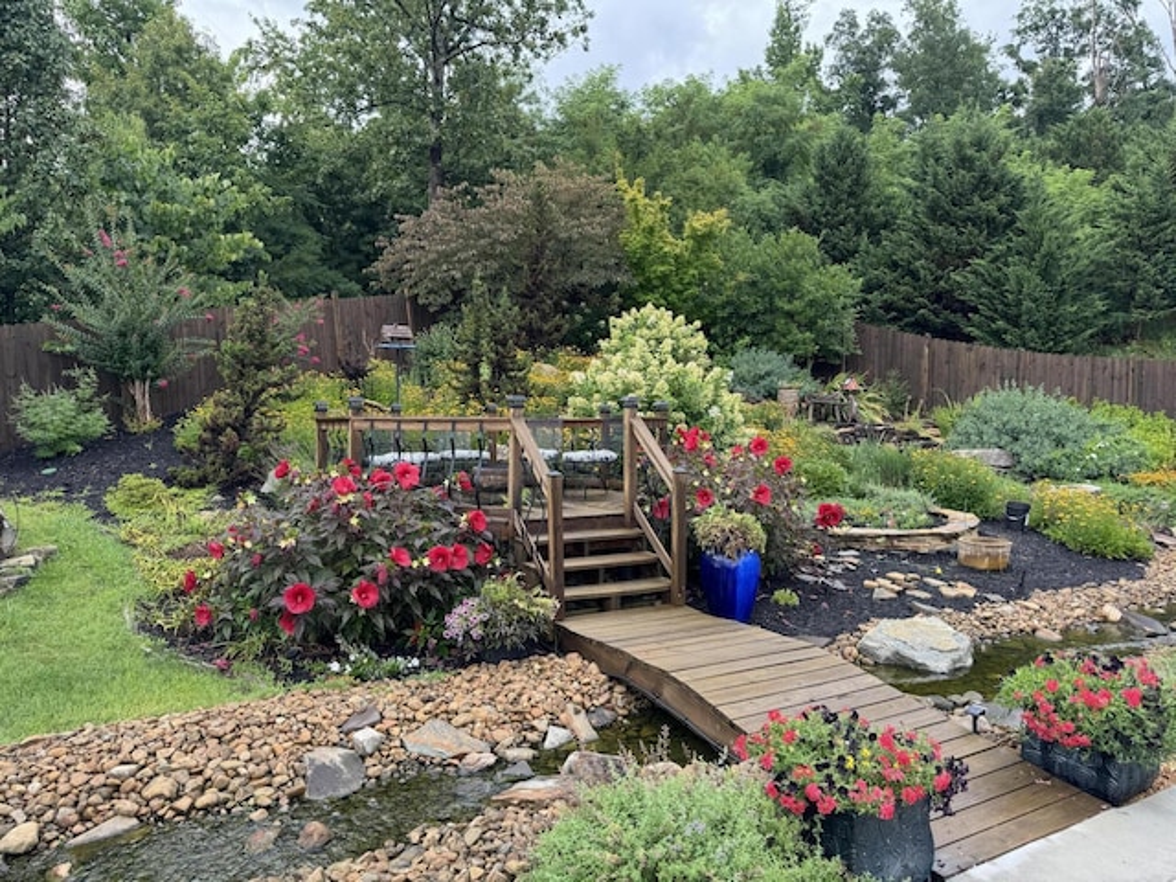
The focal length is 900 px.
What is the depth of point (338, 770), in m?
4.027
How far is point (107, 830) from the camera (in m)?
3.631
